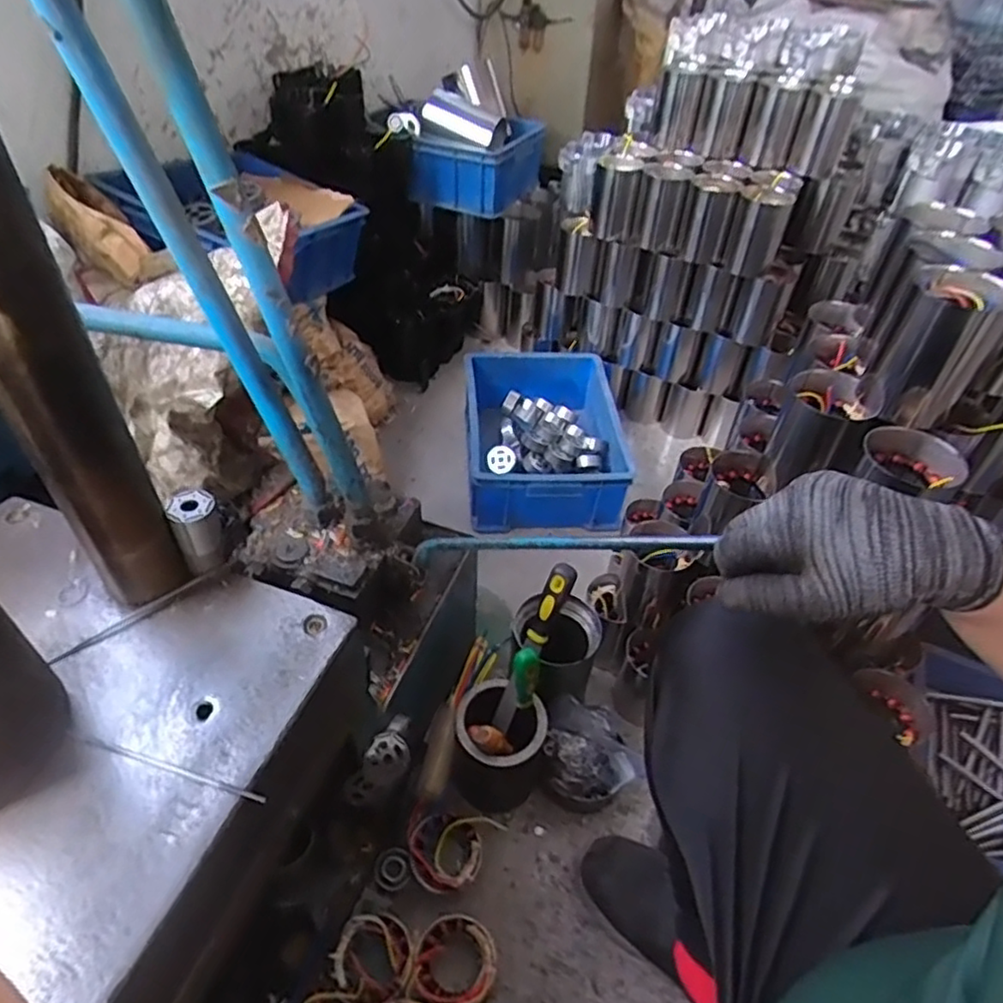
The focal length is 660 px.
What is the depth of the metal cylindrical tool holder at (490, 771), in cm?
85.4
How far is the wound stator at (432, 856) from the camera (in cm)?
80.9
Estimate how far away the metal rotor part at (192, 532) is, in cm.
56.6
